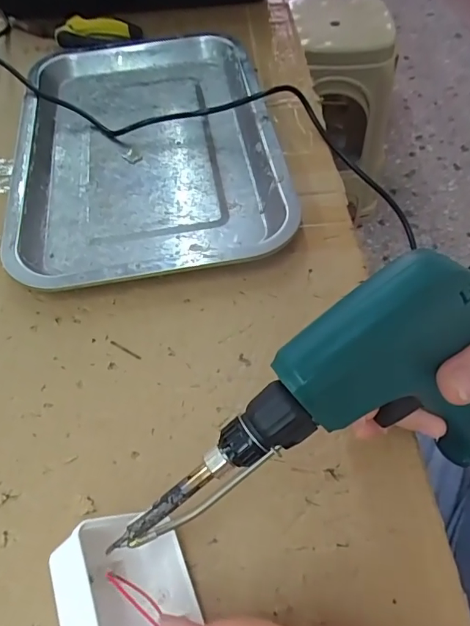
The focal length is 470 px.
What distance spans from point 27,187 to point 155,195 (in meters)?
0.10

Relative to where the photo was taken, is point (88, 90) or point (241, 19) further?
point (241, 19)

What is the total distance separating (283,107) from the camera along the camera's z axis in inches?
17.18

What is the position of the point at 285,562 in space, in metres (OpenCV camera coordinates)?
(0.025, 0.122, 0.227)

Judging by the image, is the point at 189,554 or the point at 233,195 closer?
the point at 189,554

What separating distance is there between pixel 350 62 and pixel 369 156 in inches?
16.54

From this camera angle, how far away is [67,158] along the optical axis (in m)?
0.41

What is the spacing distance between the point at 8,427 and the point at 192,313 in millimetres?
130

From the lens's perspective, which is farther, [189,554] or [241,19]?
[241,19]

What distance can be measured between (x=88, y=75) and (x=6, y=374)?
1.111 ft

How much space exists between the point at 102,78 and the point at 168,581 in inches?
17.98

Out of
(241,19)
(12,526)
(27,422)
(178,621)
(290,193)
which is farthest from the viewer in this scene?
(241,19)

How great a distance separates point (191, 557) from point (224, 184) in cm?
27.0

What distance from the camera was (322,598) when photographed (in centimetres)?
21.8

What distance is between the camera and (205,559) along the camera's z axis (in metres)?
0.23

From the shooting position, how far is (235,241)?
0.34 meters

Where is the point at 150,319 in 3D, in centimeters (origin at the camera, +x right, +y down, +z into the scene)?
(-5.6, 0.4, 30.9)

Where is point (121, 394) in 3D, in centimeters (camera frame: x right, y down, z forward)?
(-6.8, 4.9, 28.0)

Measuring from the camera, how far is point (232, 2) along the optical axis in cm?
57.5

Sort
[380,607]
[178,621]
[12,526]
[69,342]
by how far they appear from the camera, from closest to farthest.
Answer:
[178,621] → [380,607] → [12,526] → [69,342]

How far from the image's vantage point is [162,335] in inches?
11.88

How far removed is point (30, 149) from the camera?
0.39 meters

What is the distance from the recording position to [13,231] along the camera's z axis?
0.33 m
